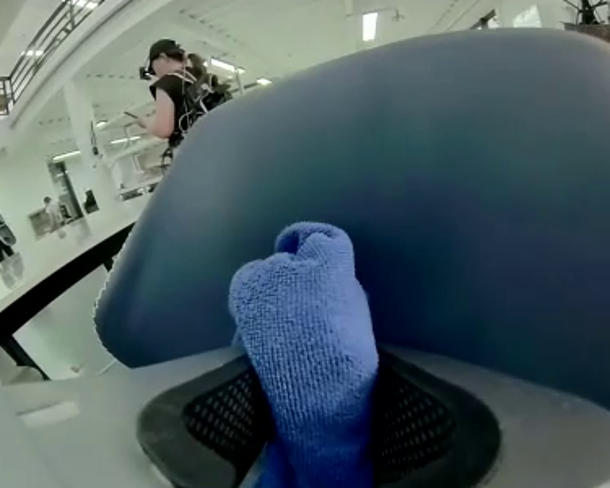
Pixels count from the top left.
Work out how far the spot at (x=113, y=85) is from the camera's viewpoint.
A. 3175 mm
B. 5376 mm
A
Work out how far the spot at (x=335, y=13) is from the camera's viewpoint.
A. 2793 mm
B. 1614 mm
A
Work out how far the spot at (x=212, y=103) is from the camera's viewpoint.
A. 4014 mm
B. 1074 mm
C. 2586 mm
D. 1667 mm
B
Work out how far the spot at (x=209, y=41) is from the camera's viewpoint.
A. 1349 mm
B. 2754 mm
B
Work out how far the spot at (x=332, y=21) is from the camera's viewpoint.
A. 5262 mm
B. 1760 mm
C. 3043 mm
C
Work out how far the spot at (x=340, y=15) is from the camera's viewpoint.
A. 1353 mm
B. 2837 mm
B
